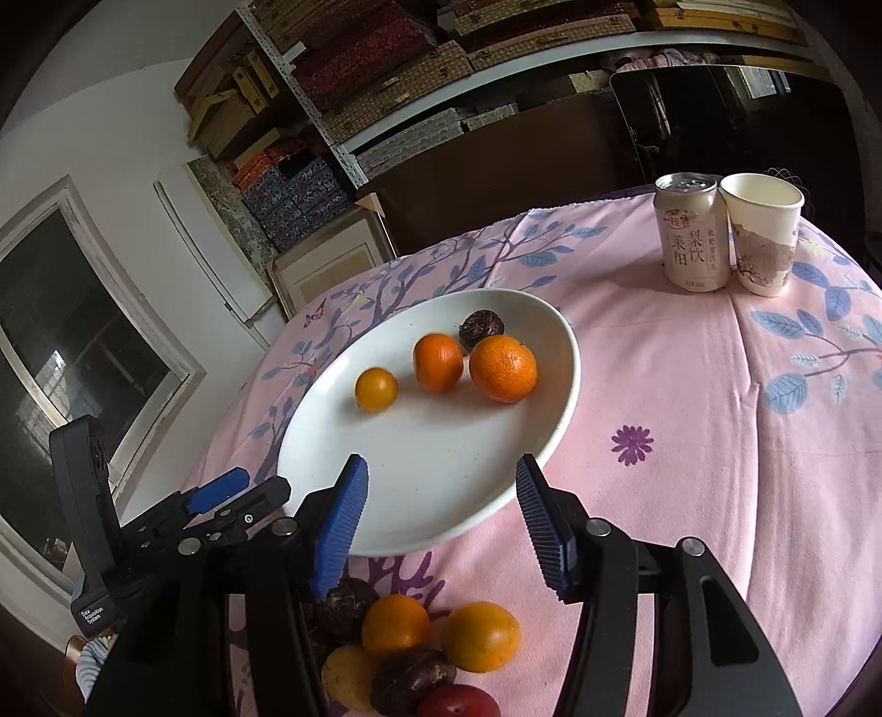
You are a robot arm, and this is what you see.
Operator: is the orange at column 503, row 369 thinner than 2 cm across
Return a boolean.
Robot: False
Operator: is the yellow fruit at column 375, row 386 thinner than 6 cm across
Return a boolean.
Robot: True
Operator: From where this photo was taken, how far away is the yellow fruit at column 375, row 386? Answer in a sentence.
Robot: The yellow fruit at column 375, row 386 is at a depth of 28.3 cm.
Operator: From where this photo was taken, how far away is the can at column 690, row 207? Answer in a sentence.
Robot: The z-distance from the camera to the can at column 690, row 207 is 17.5 cm.
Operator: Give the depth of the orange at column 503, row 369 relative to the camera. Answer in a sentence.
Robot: The camera's distance to the orange at column 503, row 369 comes out to 20.9 cm.
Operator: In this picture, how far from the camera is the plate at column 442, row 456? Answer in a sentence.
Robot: From the lens, the plate at column 442, row 456 is about 23.0 cm away.
